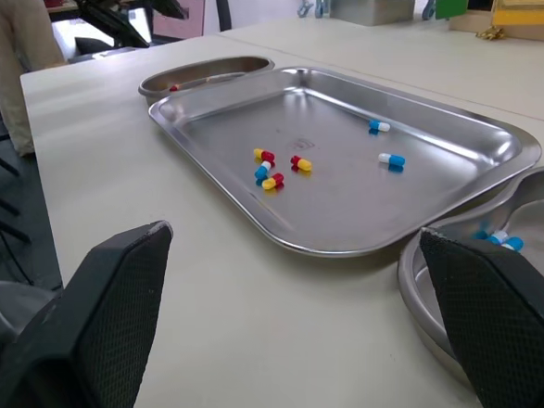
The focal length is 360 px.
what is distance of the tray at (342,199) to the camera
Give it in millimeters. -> approximately 247 millimeters
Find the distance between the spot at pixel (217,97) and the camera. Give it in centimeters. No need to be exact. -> approximately 41 centimeters
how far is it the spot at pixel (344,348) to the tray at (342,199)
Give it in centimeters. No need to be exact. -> approximately 12 centimeters
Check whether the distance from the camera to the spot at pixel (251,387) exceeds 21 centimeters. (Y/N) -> N
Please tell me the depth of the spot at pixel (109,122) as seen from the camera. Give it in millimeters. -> approximately 416 millimeters
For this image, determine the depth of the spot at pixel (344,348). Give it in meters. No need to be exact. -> approximately 0.15 meters
